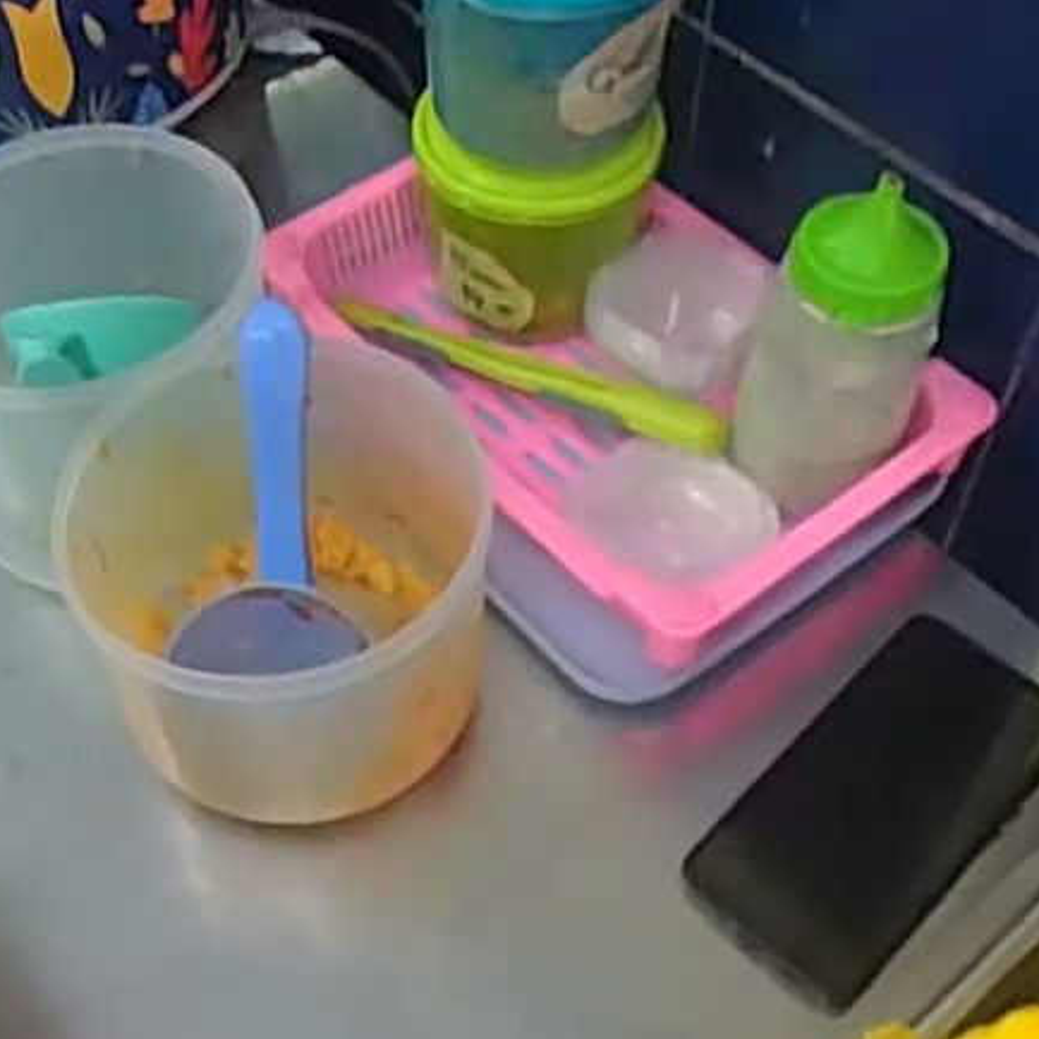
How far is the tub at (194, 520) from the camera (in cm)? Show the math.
Edges: (311, 340), (308, 828)
Physical span ≈ 20.0 cm
Apparent span = √((311 − 308)² + (828 − 340)²) = 488 px
Focal length ≈ 1510 px
Depth = focal length × physical span / apparent span = 1510 × 20.0 / 488 = 61.9 cm
